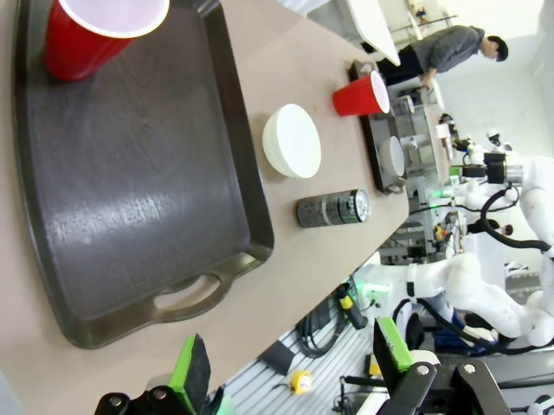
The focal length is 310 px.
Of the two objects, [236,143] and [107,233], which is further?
[236,143]

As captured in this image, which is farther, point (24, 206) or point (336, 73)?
point (336, 73)

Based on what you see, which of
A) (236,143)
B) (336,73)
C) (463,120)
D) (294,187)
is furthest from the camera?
(463,120)

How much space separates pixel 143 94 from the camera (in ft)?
0.985

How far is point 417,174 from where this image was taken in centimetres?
242.6

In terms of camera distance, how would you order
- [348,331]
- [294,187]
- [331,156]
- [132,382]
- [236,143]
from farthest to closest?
[348,331] → [331,156] → [294,187] → [236,143] → [132,382]

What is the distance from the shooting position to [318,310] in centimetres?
77.9

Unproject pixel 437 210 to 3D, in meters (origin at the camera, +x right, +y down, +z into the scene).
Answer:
(1.256, -0.014, 2.237)

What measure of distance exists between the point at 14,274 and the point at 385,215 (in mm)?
873

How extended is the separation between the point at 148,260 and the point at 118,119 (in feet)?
0.474

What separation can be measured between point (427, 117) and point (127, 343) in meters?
2.491

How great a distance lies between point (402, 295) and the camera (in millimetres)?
958

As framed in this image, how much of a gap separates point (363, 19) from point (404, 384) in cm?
133.9

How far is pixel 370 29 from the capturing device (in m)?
1.125

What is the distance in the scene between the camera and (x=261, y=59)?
0.481 meters

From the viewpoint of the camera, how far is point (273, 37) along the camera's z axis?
1.693ft

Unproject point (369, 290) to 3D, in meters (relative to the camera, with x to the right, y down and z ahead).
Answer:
(0.307, 0.262, 0.992)

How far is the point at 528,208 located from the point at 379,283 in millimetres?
536

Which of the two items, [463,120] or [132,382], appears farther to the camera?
[463,120]

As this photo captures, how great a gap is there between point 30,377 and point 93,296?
0.100 meters

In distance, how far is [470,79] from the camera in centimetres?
390.5

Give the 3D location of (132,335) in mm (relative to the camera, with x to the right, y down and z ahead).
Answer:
(-140, 119, 268)

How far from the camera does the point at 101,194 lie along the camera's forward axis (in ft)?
0.848
